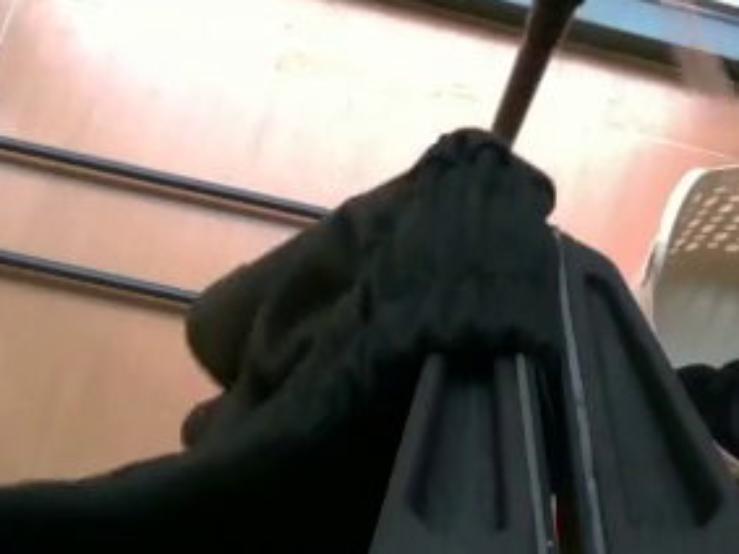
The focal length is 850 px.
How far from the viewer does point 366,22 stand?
53.74 inches

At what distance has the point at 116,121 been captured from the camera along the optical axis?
1.305m

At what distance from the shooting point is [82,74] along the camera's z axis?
1.324 meters

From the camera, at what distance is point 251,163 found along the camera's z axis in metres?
1.295

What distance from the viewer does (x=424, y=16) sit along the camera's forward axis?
1371 mm

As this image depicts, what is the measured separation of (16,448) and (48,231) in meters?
0.304

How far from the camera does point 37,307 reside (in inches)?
48.46

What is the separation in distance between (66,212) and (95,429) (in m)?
0.314

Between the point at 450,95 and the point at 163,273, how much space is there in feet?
1.685

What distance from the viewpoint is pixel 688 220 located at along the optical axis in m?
1.104

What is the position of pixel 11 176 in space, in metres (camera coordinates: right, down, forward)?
(-0.506, -0.143, 1.279)

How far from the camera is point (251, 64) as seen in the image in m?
1.337

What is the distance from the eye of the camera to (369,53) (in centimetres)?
135.0

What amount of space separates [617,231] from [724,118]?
0.287m

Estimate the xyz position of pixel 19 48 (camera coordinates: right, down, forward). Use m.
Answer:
(-0.515, -0.339, 1.332)

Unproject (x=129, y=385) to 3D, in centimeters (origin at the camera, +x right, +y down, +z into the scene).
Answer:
(-32.6, 15.1, 120.7)

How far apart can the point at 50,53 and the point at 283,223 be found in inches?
17.12

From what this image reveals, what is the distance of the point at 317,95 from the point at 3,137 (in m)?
0.452
